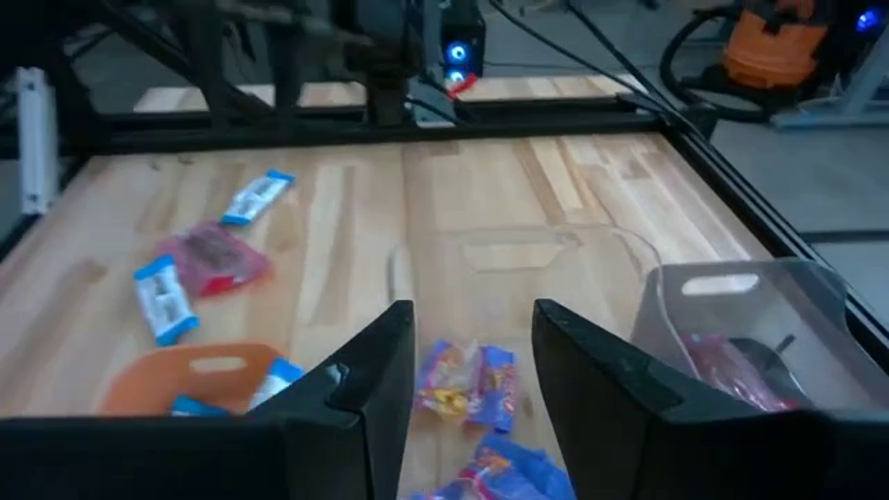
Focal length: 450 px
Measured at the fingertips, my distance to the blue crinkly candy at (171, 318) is 33.1 centimeters.
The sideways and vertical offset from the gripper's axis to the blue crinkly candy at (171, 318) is 22.3 centimeters left and 12.0 centimeters down.
